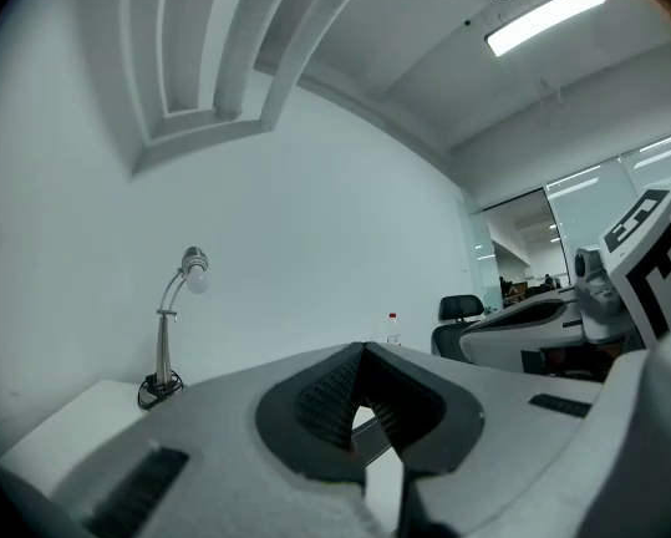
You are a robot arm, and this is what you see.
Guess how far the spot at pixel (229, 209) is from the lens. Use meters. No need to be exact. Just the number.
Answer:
0.68
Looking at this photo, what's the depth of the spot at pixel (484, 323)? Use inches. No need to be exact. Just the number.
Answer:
5
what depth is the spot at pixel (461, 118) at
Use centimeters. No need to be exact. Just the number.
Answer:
184
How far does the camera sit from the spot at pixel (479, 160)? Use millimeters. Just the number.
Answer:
2075
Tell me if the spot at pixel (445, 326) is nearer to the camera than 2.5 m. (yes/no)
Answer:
yes
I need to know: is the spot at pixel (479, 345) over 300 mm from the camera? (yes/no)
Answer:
no
